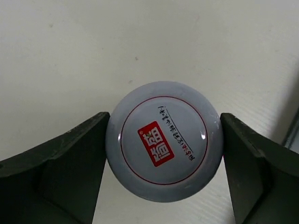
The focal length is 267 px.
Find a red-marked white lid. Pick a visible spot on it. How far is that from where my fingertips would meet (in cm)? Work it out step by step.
Where the fingertips would meet: pixel (165, 119), depth ≈ 14.9 cm
Red-marked white lid: pixel (165, 141), depth ≈ 13.3 cm
Forward = object depth − fingertip depth = 13.3 − 14.9 = -1.6 cm
Right of the fingertips ≈ 0.1 cm
Down from the fingertips ≈ 1.0 cm
Total distance = √(forward² + right² + down²) = √((-1.6)² + 0.1² + 1.0²) = 1.9 cm
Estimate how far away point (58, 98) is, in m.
0.263
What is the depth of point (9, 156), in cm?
25.1
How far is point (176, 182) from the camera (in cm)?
13.0
